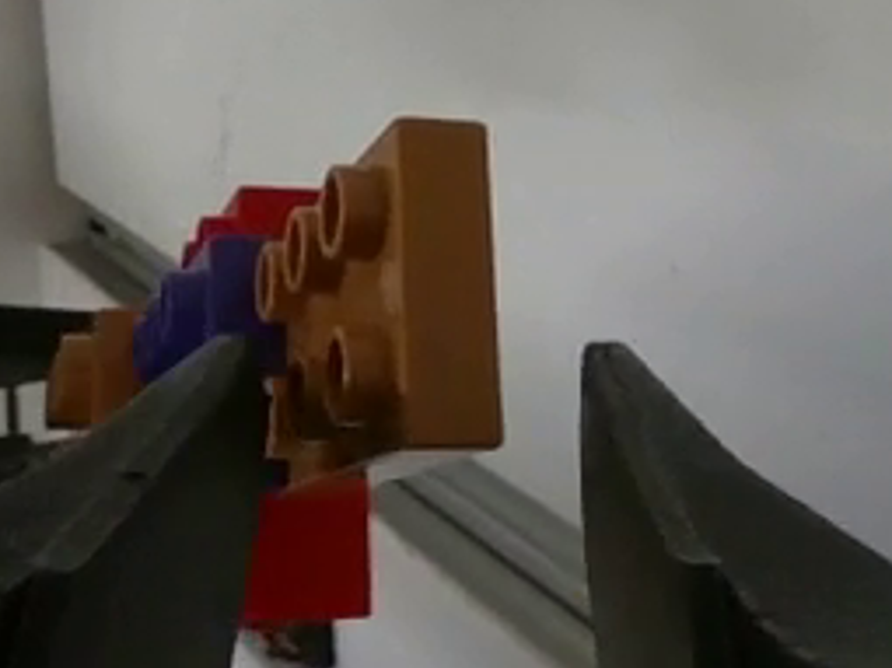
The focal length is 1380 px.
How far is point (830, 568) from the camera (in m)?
0.084
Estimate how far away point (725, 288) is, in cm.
31.6
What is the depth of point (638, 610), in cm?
9.0
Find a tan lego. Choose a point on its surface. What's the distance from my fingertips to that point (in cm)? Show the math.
Where the fingertips would meet: pixel (417, 366), depth ≈ 14.9 cm
Tan lego: pixel (376, 278), depth ≈ 13.4 cm
Forward = object depth - fingertip depth = 13.4 - 14.9 = -1.5 cm
Right of the fingertips ≈ -0.3 cm
Down from the fingertips ≈ -1.0 cm
Distance = √(forward² + right² + down²) = √((-1.5)² + (-0.3)² + (-1.0)²) = 1.8 cm
